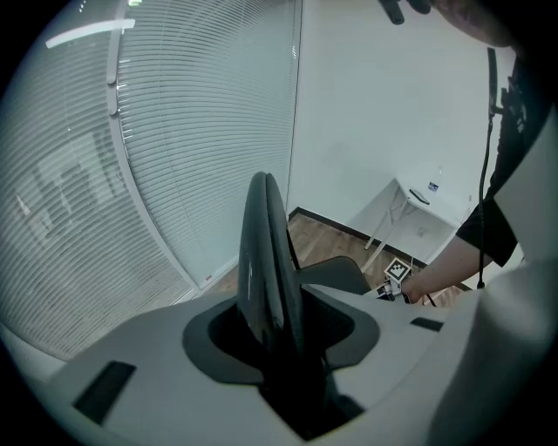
- The thin black blade at 266,253 is less than 0.058 metres from camera, true? Write 1 for yes and 0 for no.
- 0
- If I'm looking through this camera, how far away is the spot at pixel 304,226?
- It's roughly 1.53 metres from the lens.
- For the log: distance between the thin black blade at 266,253 and the spot at pixel 165,191?
- About 0.62 metres, straight-line.
